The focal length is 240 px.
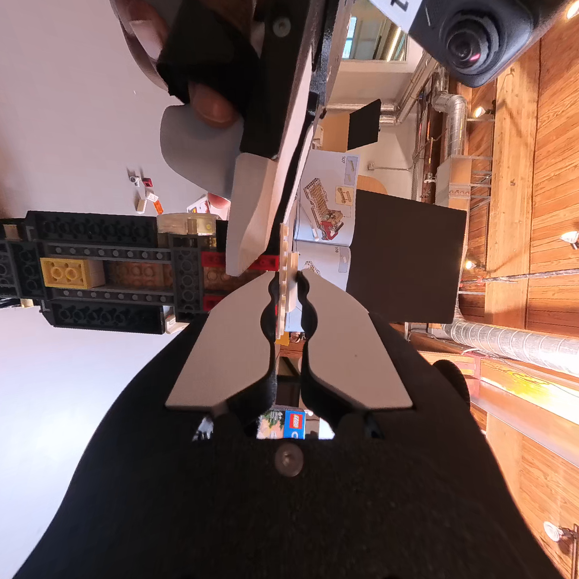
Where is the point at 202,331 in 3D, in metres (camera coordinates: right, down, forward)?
(-0.031, 0.015, 0.087)

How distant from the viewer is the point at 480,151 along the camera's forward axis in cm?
367.4

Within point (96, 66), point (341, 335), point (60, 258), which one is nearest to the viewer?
point (341, 335)

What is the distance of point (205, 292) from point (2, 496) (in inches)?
8.15

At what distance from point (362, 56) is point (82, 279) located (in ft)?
20.076

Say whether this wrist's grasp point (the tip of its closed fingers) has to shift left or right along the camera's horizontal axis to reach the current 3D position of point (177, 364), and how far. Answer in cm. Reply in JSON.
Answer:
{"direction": "left", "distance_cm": 3.4}

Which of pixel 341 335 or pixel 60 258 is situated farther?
pixel 60 258

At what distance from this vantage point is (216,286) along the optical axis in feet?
0.423

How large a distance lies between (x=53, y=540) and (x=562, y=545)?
3949mm

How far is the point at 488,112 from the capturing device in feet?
10.985

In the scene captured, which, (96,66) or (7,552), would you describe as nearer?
(7,552)

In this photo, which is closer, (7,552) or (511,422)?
(7,552)

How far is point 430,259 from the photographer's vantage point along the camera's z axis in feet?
1.908

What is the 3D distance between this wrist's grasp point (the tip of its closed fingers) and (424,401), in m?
0.096

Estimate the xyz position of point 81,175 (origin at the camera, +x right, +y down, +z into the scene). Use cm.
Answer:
(-17.3, -9.5, 20.1)

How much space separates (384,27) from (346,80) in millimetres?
994

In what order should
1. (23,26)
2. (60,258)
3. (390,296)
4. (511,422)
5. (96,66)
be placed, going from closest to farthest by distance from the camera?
(60,258), (23,26), (96,66), (390,296), (511,422)

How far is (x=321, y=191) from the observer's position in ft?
1.613

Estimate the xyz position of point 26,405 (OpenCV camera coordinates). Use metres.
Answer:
(-0.188, 0.083, 0.174)

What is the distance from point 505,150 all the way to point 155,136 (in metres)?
3.879

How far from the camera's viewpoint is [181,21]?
7.7 centimetres

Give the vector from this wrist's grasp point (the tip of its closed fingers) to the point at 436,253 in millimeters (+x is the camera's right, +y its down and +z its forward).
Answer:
(355, -79, 441)

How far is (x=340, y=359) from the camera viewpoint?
0.076 m

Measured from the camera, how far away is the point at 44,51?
16.8 centimetres

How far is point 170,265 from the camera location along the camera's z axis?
12.8cm

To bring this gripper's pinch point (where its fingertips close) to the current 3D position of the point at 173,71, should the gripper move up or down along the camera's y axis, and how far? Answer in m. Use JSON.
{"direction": "up", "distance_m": 0.066}

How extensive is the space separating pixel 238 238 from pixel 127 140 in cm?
24.0
